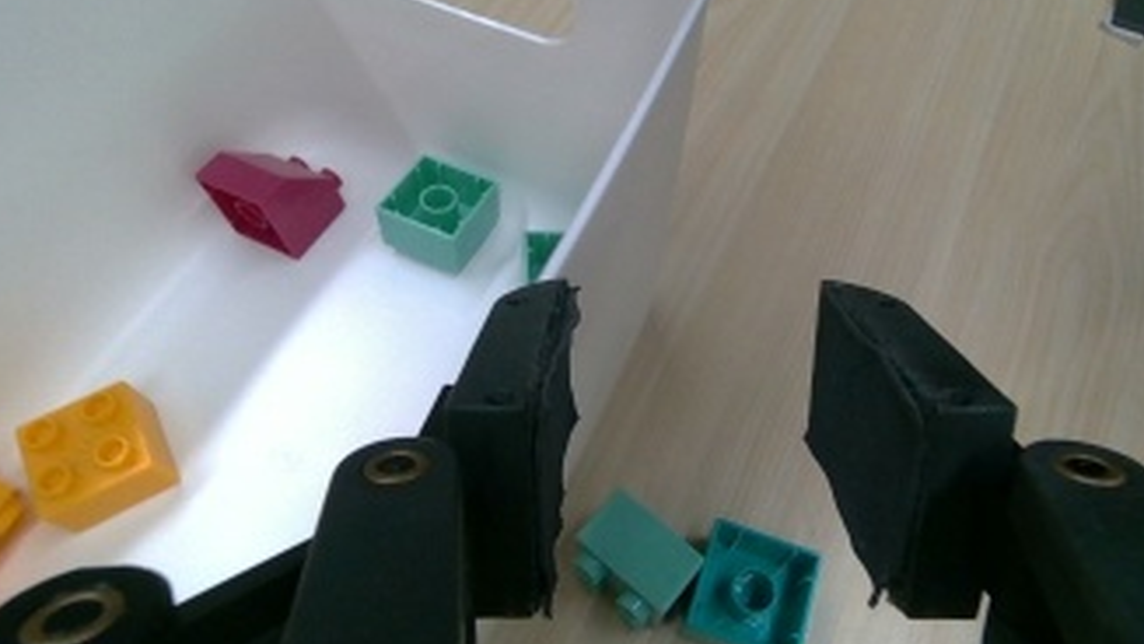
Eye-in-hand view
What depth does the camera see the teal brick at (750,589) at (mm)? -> around 221 millimeters
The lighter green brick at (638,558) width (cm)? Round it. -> around 3 centimeters
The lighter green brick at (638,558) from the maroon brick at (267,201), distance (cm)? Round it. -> around 17 centimeters
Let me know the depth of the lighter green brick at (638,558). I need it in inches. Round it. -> around 8 inches
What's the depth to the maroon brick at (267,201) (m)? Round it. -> around 0.26 meters
